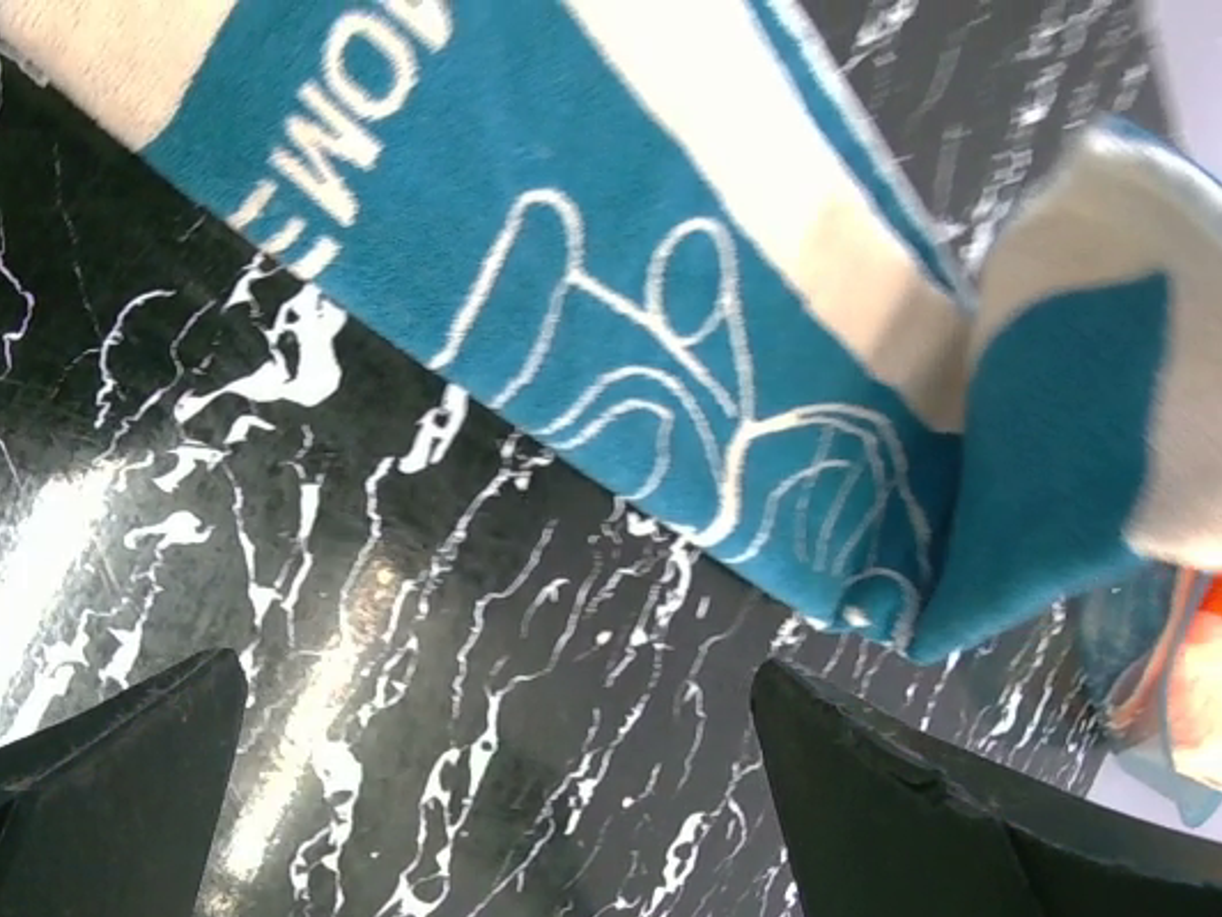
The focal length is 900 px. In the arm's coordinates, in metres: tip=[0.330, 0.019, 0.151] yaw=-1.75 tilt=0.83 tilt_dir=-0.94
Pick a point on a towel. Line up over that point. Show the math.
Towel: pixel (625, 217)
Going straight down, the gripper lands at: (207, 506)
Offset right in the image ≈ 0.143 m
Offset up in the image ≈ 0.084 m
Image right, in the arm's axes = (cos(yaw), sin(yaw)) = (cos(-1.75), sin(-1.75)) = (-0.178, -0.984)
Image up, in the arm's axes = (-sin(yaw), cos(yaw)) = (0.984, -0.178)
Move = offset right * image right + offset up * image up = 0.143 * (-0.178, -0.984) + 0.084 * (0.984, -0.178) = (0.057, -0.156) m
New position = tip + move = (0.330, 0.019) + (0.057, -0.156) = (0.387, -0.137) m
Distance to move = sqrt(0.057^2 + (-0.156)^2) = 0.166 m
Lined up before moving (within 0.02 m)? 0.166 >= 0.02, so no
